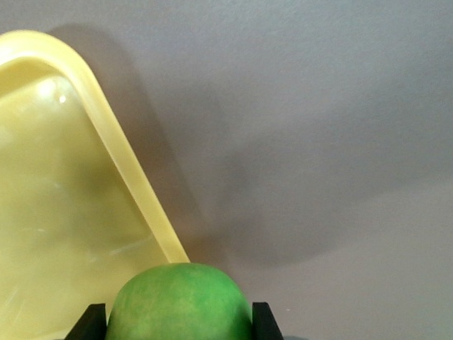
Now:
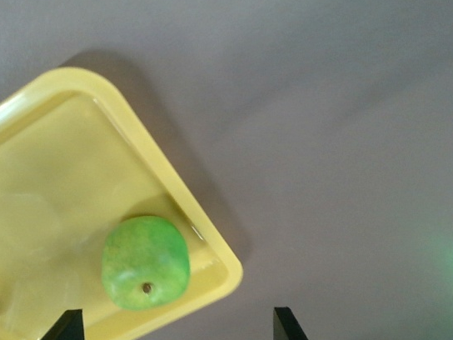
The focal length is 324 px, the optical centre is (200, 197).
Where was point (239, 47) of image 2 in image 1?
[249, 49]
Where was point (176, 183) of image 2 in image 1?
[146, 199]
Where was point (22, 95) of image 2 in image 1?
out of view
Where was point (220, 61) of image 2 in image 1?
[224, 62]
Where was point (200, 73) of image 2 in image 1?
[198, 74]
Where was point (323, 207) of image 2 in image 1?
[331, 266]
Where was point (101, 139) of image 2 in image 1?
[72, 132]
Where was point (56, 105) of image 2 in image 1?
[23, 81]
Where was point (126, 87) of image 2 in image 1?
[109, 76]
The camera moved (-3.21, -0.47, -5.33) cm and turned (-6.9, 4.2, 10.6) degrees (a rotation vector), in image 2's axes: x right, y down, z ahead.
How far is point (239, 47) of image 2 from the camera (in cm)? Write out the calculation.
In image 1: (249, 49)
Lens distortion: small
Without the rotation = (249, 49) rotated by (6.9, -4.2, -10.6) degrees = (194, -5)
Parallax in y = -5 − 47 = -52 px
Pixels from centre = -5 − 197 = -202 px
Depth = (focal length × move down − pixels from centre × move ahead) / parallax = (324 × (-0.47) − (-202) × (-5.33)) / (-52) = (-152.28 − 1076.66) / (-52) = -1228.94 / (-52) = 23.6 cm
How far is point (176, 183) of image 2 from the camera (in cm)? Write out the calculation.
In image 1: (146, 199)
Lens distortion: small
Without the rotation = (146, 199) rotated by (6.9, -4.2, -10.6) degrees = (119, 172)
Parallax in x = 119 − 176 = -57 px
Pixels from centre = 119 − 200 = -81 px
Depth = (focal length × move right − pixels from centre × move ahead) / parallax = (324 × (-3.21) − (-81) × (-5.33)) / (-57) = (-1040.04 − 431.73) / (-57) = -1471.77 / (-57) = 25.8 cm
